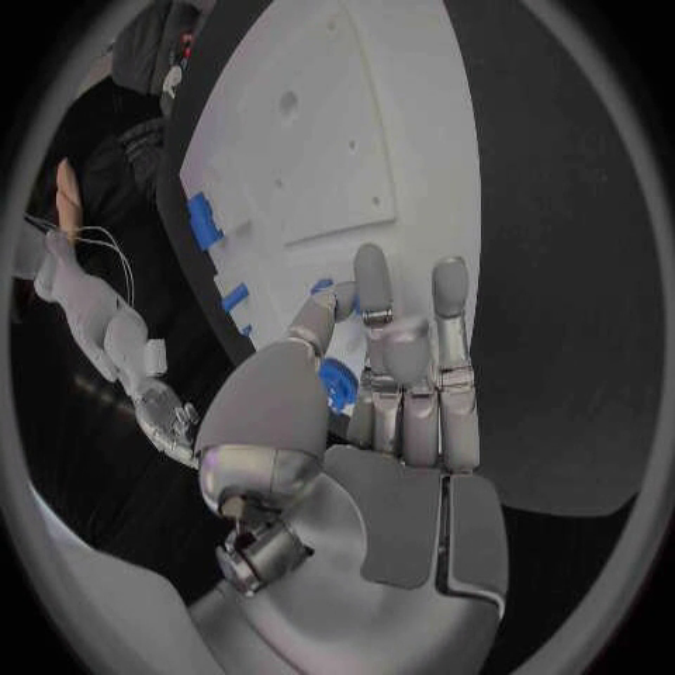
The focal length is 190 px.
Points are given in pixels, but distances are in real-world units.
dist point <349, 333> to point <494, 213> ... 0.15 m
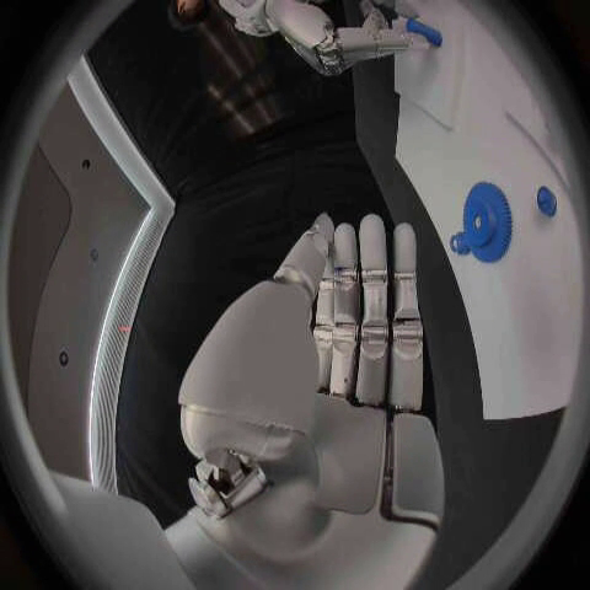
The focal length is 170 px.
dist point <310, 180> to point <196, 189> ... 1.06 m
